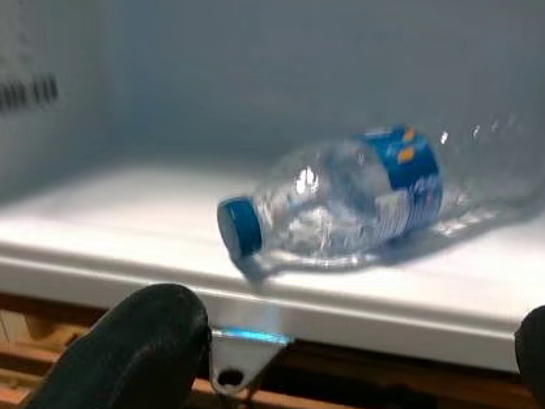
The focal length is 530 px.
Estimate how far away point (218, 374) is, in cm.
23.9
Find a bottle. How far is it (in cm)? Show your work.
Pixel: (341, 201)
Opposite edges: (359, 137), (388, 241)
Span in the image = √((388 − 359)² + (241 − 137)²) = 108 px
Real span ≈ 5.5 cm
Distance = focal length × real span / span in the image = 530 × 5.5 / 108 = 27.0 cm
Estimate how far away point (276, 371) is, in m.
0.264
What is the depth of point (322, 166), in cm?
26.6
